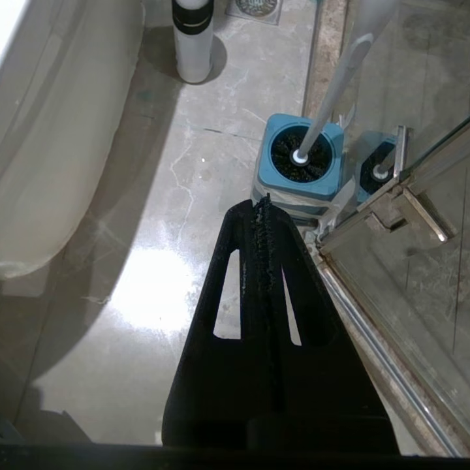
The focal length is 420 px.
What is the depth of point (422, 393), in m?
0.59
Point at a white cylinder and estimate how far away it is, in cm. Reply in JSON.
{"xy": [188, 36], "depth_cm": 62.4}
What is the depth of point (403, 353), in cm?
56.8
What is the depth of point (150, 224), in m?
0.68
